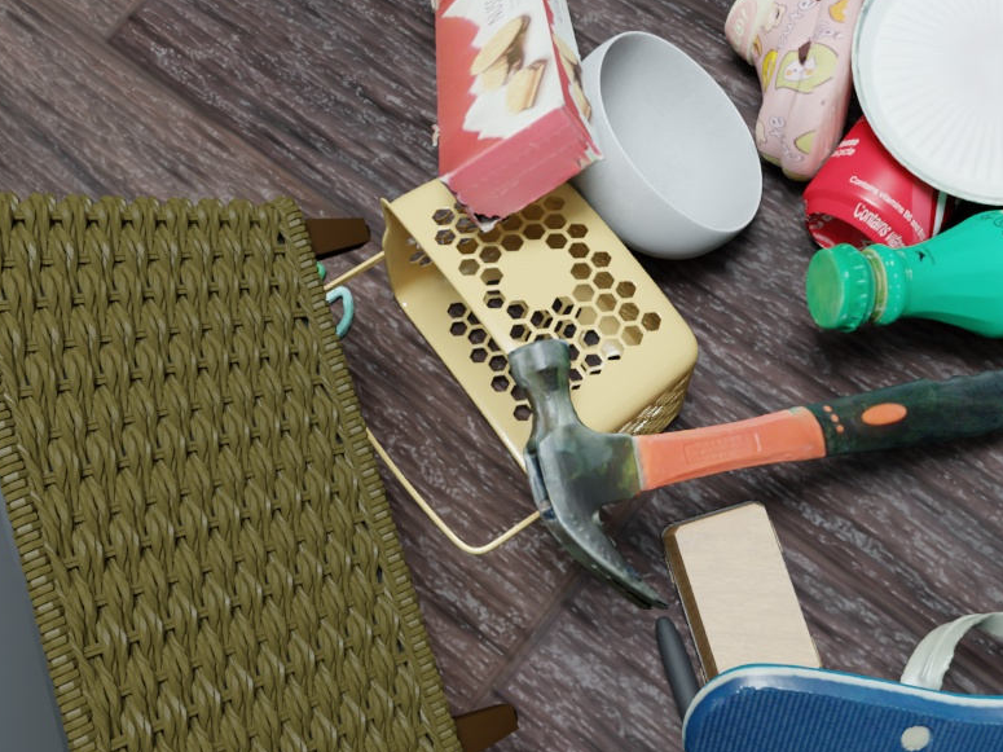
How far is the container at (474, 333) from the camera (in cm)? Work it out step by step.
Edges: (405, 193), (656, 433)
Real size ≈ 19.3 cm
Size in pixels = √((656 − 405)² + (433 − 193)²) = 347 px
Focal length ≈ 1190 px
Distance from the camera = focal length × real size ÷ size in pixels = 1190 × 19.3 ÷ 347 = 66.2 cm
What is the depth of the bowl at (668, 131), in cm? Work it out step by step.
Edges: (652, 33), (652, 257)
Real size ≈ 13.0 cm
Size in pixels = 257 − 33 = 224 px
Distance from the camera = focal length × real size ÷ size in pixels = 1190 × 13.0 ÷ 224 = 69.1 cm
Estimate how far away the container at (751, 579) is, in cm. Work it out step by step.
Edges: (714, 512), (762, 663)
Real size ≈ 8.4 cm
Size in pixels = √((762 − 714)² + (663 − 512)²) = 158 px
Distance from the camera = focal length × real size ÷ size in pixels = 1190 × 8.4 ÷ 158 = 63.3 cm
